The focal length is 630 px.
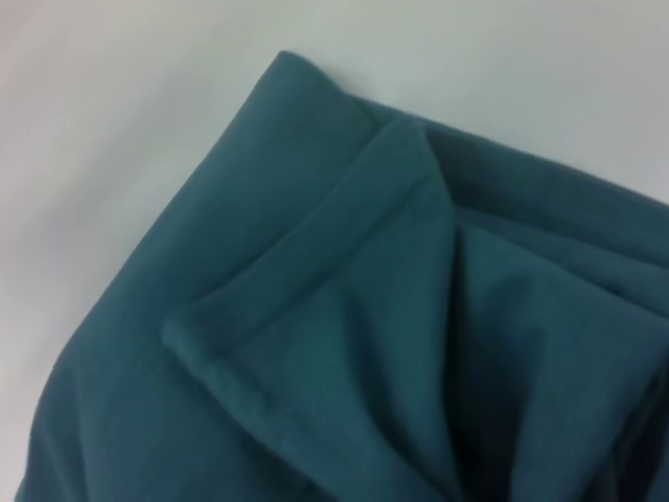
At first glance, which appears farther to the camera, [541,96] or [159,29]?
[159,29]

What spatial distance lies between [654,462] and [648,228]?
0.267 feet

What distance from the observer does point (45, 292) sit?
31.8 cm

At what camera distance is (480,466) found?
0.700ft

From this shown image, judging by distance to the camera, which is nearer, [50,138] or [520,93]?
[520,93]

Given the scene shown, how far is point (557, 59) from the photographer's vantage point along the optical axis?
0.271m

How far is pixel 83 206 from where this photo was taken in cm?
33.1

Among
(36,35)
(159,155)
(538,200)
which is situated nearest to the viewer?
(538,200)

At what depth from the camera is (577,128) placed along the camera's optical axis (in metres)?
0.255

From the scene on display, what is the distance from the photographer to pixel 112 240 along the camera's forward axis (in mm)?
315

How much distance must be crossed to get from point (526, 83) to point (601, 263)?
0.088 m

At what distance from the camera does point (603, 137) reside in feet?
0.818

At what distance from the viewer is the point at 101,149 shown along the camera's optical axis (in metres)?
0.342

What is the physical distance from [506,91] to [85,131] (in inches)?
8.89

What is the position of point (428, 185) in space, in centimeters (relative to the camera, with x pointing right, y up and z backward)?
(3.6, 2.8, -26.1)

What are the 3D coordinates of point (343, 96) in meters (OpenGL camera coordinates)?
(0.002, 0.074, -0.297)

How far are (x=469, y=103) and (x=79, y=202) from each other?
20.3 centimetres
